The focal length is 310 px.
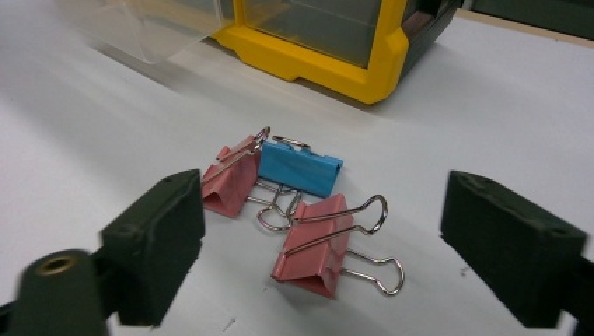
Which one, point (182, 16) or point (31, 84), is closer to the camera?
point (182, 16)

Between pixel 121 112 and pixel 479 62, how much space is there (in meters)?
0.30

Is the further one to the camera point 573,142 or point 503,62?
point 503,62

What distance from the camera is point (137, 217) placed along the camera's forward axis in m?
0.07

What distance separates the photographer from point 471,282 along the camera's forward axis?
136mm

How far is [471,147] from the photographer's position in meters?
0.20

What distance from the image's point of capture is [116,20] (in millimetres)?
193

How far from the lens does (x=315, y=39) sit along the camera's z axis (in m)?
0.22

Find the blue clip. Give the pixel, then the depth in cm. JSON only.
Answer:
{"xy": [300, 168], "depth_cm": 15.9}

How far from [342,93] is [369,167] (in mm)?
63

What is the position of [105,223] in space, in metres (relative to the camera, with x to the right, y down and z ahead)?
(-0.096, 0.028, 0.152)

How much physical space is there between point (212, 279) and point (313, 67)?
153 mm

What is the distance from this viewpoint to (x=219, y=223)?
153 millimetres

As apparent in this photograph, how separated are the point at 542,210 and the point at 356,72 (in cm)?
15.5

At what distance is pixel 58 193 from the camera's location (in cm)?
16.3

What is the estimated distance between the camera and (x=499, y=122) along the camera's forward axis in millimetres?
213

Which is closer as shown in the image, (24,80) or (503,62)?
(24,80)

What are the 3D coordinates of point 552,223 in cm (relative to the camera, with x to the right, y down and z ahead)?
(5.6, 1.2, 6.6)
